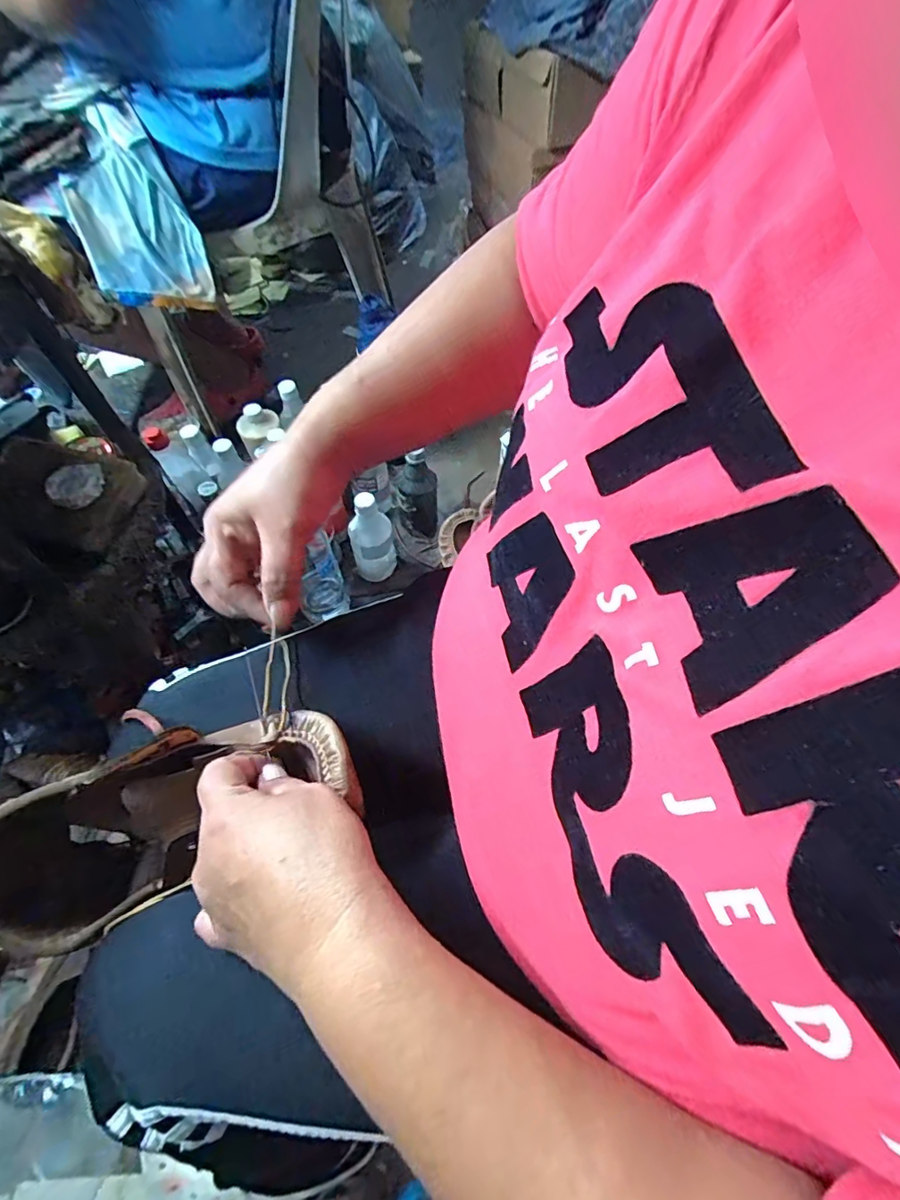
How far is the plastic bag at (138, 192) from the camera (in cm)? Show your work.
Opposite edges: (96, 102), (193, 307)
Actual size ≈ 30.0 cm
Size in the image = sqrt((193 - 96)^2 + (307 - 102)^2) = 227 px
Focal length ≈ 520 px
Depth = focal length * actual size / size in the image = 520 * 30.0 / 227 = 68.7 cm
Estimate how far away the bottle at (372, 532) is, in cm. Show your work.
Opposite edges: (362, 492), (381, 582)
Actual size ≈ 15.0 cm
Size in the image = sqrt((381 - 362)^2 + (582 - 492)^2) = 92 px
Depth = focal length * actual size / size in the image = 520 * 15.0 / 92 = 84.8 cm
